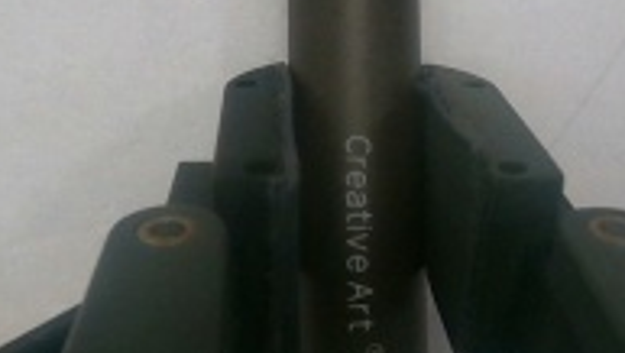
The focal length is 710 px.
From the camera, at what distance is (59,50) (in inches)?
4.27

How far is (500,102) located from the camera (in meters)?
0.091

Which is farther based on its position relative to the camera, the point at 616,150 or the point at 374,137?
the point at 616,150

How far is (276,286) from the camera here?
0.079 m

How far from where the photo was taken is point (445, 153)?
0.284 ft

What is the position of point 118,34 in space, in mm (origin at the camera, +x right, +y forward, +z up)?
(-30, 109, 22)

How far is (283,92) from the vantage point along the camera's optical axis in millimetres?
90

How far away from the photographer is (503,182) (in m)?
0.075

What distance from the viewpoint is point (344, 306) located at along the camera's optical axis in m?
0.089

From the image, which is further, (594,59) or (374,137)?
(594,59)

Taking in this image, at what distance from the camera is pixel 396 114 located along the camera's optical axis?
0.090 metres

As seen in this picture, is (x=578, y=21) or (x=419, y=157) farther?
(x=578, y=21)

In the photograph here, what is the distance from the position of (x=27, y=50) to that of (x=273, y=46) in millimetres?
38

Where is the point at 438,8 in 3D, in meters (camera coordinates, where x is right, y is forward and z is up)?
(0.020, 0.113, 0.027)

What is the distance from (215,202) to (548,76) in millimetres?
62

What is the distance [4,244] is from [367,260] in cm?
5.6

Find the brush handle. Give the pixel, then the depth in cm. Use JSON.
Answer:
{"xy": [357, 131], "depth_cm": 8.9}
